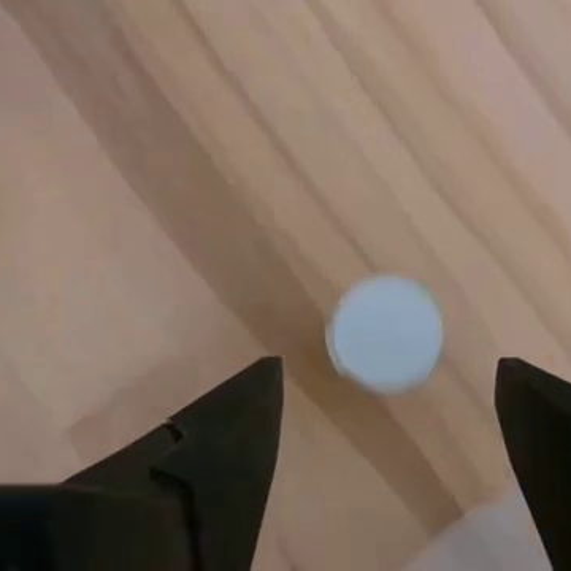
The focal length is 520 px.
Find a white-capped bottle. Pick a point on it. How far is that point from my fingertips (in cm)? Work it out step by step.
Where the fingertips would meet: pixel (397, 378), depth ~ 10.9 cm
White-capped bottle: pixel (383, 335), depth ~ 11.7 cm
Ahead = object depth - fingertip depth = 11.7 - 10.9 = 0.8 cm
Right of the fingertips ~ -0.2 cm
Down from the fingertips ~ -0.8 cm
Total distance = sqrt(ahead**2 + right**2 + down**2) = sqrt(0.8**2 + (-0.2)**2 + (-0.8)**2) = 1.1 cm
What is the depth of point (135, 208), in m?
0.175
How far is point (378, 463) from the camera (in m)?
0.175
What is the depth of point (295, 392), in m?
0.175
